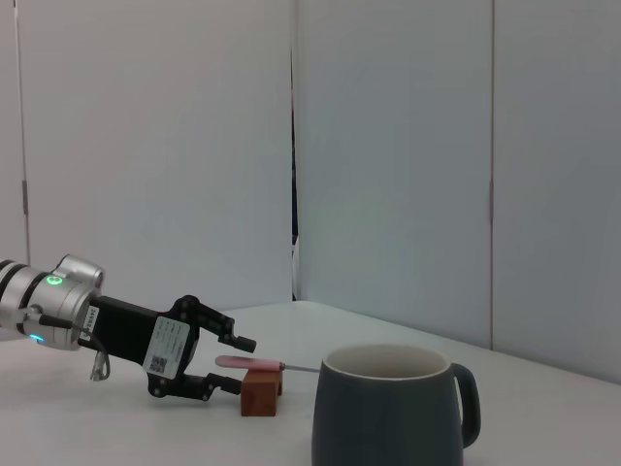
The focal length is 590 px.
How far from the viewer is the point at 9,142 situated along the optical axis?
0.764m

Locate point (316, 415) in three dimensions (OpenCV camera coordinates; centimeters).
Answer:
(0.0, 10.5, 34.2)

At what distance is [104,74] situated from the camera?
0.820 m

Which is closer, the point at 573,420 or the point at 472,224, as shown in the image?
the point at 573,420

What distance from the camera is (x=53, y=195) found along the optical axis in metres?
0.797

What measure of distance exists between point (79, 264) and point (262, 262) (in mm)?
452

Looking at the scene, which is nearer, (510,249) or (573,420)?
(573,420)

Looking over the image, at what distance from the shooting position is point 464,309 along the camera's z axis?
72.8 centimetres

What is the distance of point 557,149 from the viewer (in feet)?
2.002

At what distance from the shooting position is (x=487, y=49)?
673 mm

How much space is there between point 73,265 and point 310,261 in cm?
50.2

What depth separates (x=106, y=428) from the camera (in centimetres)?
47.3

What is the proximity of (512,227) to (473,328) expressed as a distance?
0.452 ft

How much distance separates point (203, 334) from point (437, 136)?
0.397 m

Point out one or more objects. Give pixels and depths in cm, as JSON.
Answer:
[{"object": "pink spoon", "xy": [247, 363], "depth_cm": 52.5}]

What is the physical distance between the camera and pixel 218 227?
929 millimetres

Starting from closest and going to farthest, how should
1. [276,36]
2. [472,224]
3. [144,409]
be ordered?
[144,409] < [472,224] < [276,36]

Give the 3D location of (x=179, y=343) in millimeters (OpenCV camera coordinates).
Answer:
(-117, 93, 502)
